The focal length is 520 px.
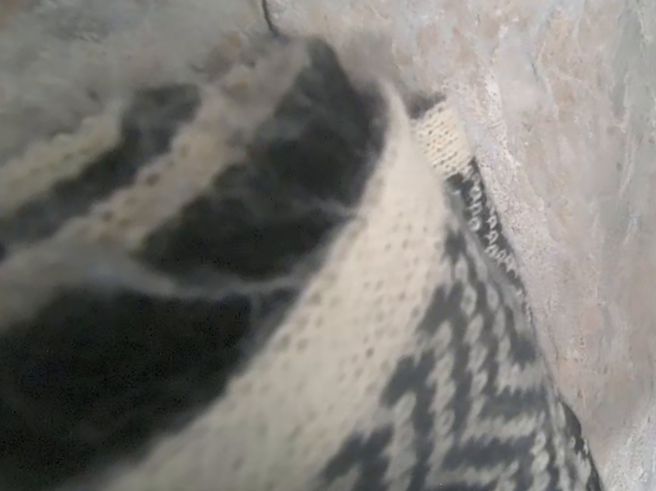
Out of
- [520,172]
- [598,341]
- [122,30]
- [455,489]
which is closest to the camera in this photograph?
[455,489]

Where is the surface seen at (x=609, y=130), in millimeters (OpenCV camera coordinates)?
(129, -50, 215)

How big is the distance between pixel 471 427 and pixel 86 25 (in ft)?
0.343

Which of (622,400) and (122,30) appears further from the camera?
(622,400)

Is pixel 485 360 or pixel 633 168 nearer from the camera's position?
pixel 485 360

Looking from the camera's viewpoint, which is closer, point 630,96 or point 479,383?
point 479,383

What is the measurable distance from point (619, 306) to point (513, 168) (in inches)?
3.95

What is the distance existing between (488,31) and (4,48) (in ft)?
0.434

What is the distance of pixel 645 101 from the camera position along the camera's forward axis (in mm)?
232

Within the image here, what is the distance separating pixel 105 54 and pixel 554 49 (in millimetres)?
157

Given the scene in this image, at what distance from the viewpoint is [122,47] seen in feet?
0.380

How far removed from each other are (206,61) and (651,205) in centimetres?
22.7

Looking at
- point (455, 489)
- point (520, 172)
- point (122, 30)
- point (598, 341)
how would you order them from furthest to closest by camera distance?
point (598, 341) → point (520, 172) → point (122, 30) → point (455, 489)

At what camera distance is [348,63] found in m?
0.142

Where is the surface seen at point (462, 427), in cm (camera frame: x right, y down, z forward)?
(2.7, 3.3, 9.9)

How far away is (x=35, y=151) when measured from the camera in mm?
110

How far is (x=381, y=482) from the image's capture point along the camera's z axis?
0.311 feet

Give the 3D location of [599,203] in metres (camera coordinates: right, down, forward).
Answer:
(0.121, -0.017, 0.213)

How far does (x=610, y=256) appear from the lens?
21.9cm

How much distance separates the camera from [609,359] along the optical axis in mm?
222

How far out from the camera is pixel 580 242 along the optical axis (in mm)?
205

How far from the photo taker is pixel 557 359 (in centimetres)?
20.0

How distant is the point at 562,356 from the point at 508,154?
0.277 ft
